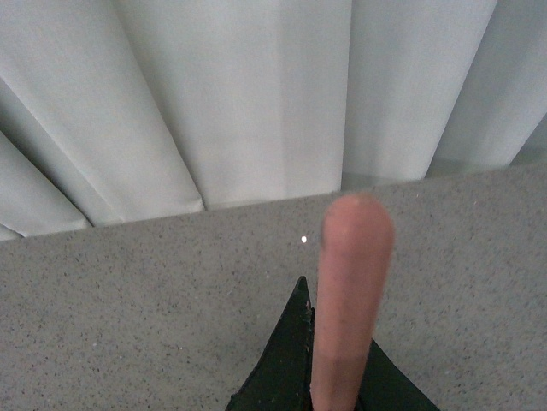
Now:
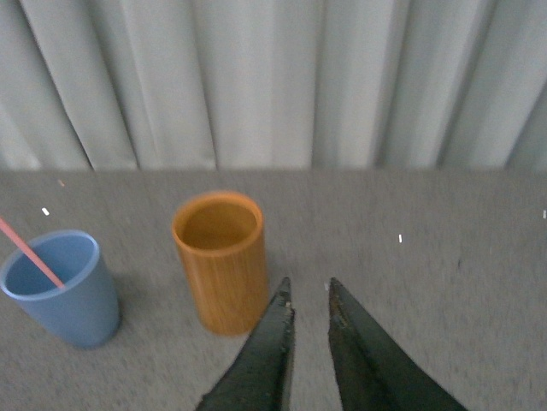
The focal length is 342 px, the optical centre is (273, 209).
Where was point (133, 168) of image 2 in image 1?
[82, 227]
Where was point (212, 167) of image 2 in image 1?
[198, 208]
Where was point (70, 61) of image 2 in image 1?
out of view
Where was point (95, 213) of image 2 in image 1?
[40, 336]
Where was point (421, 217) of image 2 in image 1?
[527, 276]
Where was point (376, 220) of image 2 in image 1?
[462, 291]
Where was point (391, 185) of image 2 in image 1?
[466, 211]
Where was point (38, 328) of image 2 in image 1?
out of view
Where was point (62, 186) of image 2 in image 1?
out of view
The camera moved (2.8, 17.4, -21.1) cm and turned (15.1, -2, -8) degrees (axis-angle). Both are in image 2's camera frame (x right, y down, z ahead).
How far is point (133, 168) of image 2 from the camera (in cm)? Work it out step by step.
Same point in image 1: (82, 227)
Lens distortion: small
With the camera's turn undone = (82, 227) rotated by (-15.1, 2, 8) degrees = (83, 292)
Disparity in y = 292 - 168 = 124 px
Pixels from centre = 292 - 209 = 83 px
Depth = (focal length * move down - pixels from centre * move ahead) / disparity = (342 * 17.4 - 83 * (-21.1)) / 124 = (5950.8 - (-1751.3)) / 124 = 7702.1 / 124 = 62.1 cm
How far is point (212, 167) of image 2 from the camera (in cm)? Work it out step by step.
Same point in image 1: (198, 208)
Lens distortion: small
With the camera's turn undone = (198, 208) rotated by (-15.1, 2, 8) degrees = (203, 290)
Disparity in y = 290 - 167 = 123 px
Pixels from centre = 290 - 209 = 81 px
Depth = (focal length * move down - pixels from centre * move ahead) / disparity = (342 * 17.4 - 81 * (-21.1)) / 123 = (5950.8 - (-1709.1)) / 123 = 7659.9 / 123 = 62.3 cm
